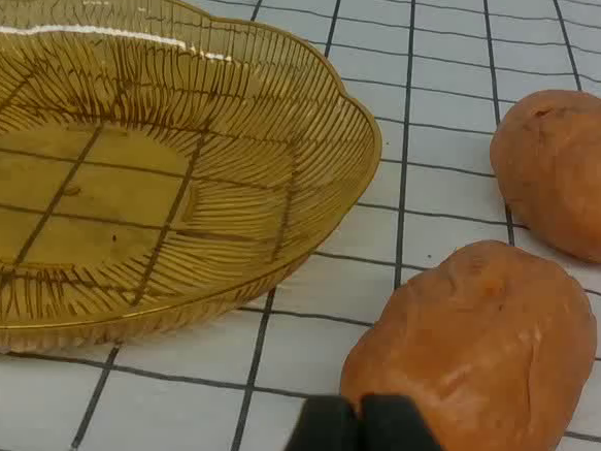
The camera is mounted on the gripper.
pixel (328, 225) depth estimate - 33.4 cm.
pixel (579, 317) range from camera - 28.7 cm.
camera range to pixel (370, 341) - 27.8 cm.
